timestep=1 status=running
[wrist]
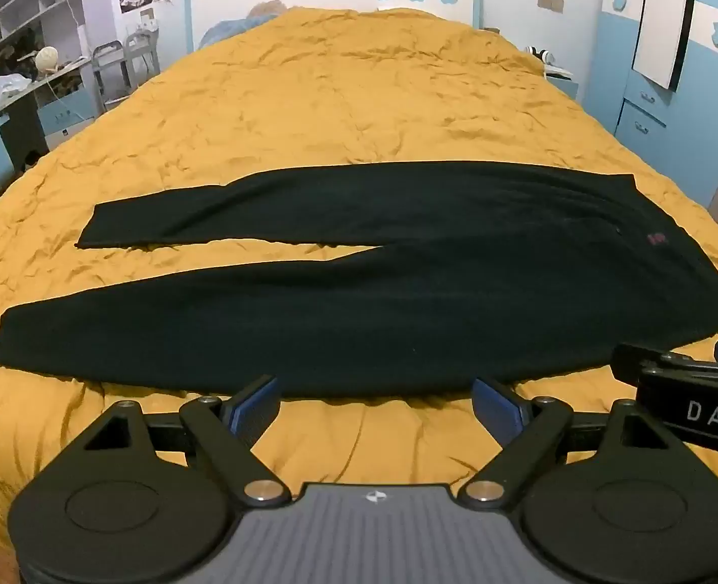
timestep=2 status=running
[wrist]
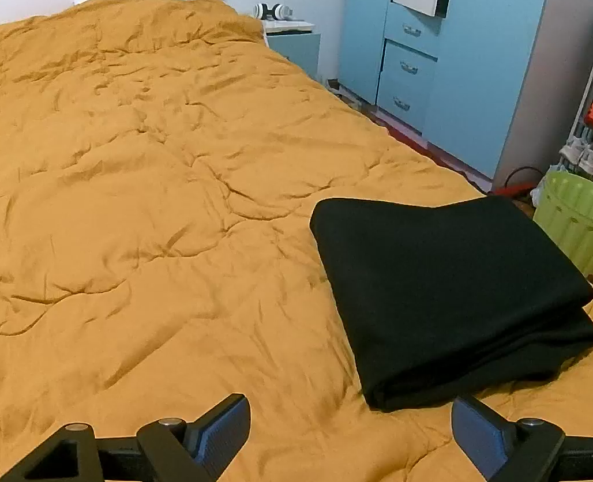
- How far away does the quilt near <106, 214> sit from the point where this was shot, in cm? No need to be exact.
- roughly 46 centimeters
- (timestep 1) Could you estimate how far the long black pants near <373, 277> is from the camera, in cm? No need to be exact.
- roughly 40 centimeters
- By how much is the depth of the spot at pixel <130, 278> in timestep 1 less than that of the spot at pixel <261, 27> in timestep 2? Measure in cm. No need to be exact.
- 94 centimeters
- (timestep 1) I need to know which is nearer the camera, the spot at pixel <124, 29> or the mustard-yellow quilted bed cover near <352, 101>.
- the mustard-yellow quilted bed cover near <352, 101>
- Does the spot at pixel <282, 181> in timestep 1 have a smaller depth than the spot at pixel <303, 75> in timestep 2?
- yes
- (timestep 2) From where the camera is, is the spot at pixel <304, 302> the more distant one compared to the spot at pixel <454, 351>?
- yes
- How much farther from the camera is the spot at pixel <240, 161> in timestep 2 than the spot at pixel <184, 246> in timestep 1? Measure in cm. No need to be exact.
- 11 centimeters
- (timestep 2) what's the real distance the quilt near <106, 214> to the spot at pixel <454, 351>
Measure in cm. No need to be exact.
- roughly 39 centimeters
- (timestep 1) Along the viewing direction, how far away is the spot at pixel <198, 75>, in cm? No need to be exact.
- roughly 97 centimeters
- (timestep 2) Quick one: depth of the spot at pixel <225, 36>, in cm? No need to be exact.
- roughly 126 centimeters
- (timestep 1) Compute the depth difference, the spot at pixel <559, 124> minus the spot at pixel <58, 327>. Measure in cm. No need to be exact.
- roughly 45 centimeters
